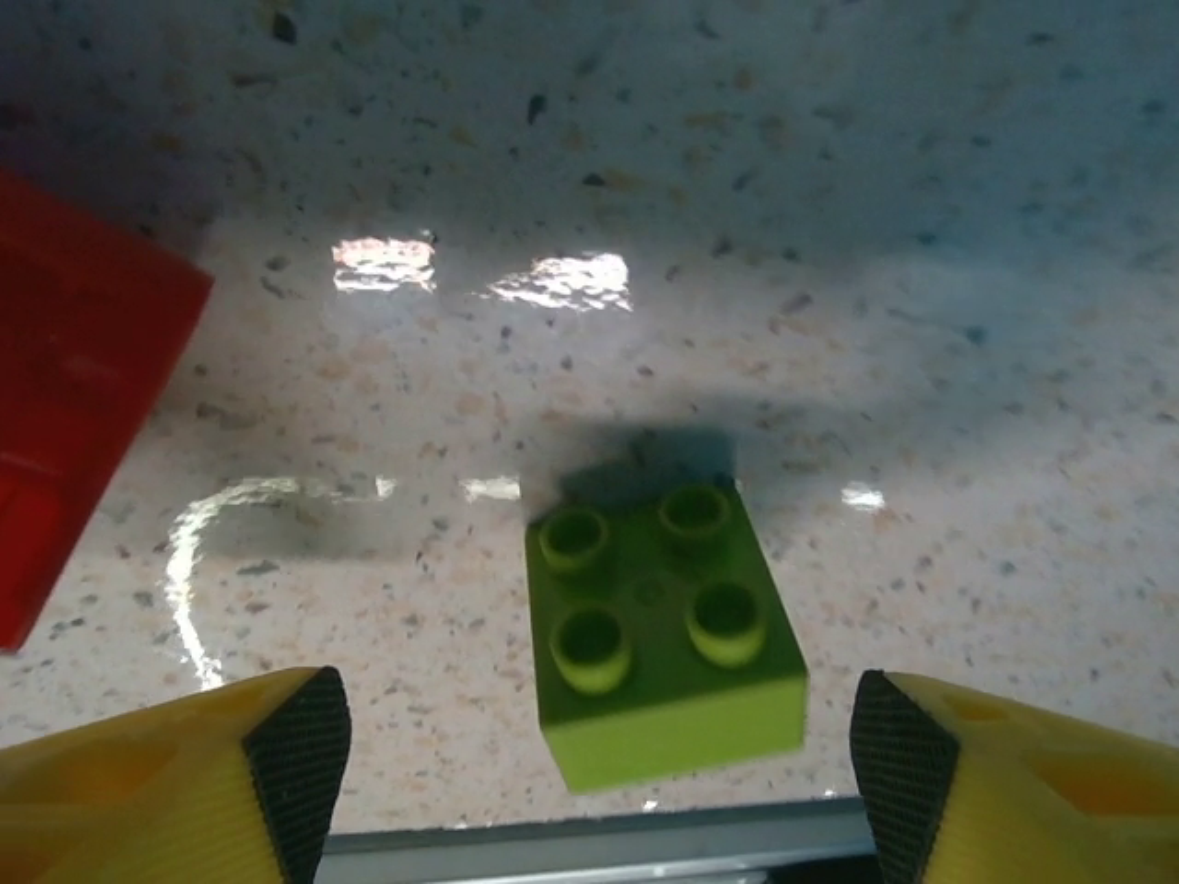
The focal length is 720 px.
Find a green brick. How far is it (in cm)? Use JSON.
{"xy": [677, 671], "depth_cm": 8.3}
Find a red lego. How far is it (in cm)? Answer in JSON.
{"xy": [100, 308], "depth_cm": 4.9}
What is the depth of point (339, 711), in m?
0.09
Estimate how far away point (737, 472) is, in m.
0.10
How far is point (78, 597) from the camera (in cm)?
10.2
